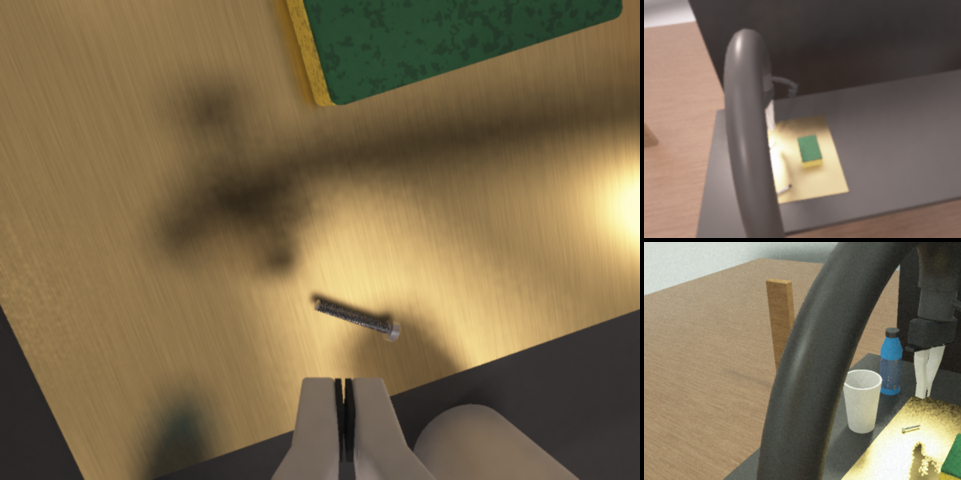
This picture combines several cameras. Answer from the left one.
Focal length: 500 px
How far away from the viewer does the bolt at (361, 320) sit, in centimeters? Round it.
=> About 21 cm
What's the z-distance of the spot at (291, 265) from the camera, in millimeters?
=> About 209 mm
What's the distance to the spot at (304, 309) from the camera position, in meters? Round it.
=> About 0.21 m
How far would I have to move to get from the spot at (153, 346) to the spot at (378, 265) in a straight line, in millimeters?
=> About 100 mm
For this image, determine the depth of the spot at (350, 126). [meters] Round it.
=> About 0.20 m
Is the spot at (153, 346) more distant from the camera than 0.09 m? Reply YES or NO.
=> YES
